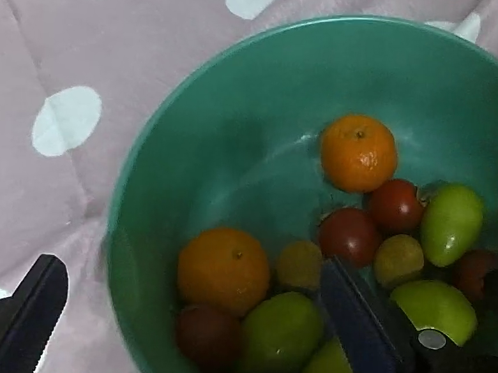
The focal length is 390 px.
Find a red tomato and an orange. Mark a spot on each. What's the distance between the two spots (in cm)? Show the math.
Red tomato: at (346, 234), depth ~ 17.8 cm
Orange: at (222, 269), depth ~ 17.1 cm
Offset in the image plane ~ 6.2 cm
Depth offset = 17.8 - 17.1 = 0.7 cm
Total distance = sqrt(offset in the image plane**2 + depth offset**2) = sqrt(6.2**2 + 0.7**2) = 6.2 cm
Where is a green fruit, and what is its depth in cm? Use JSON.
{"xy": [452, 220], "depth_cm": 15.8}
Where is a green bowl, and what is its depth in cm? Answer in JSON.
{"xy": [229, 151], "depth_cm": 21.9}
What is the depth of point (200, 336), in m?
0.150
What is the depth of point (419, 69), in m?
0.184
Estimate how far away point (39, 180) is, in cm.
28.3
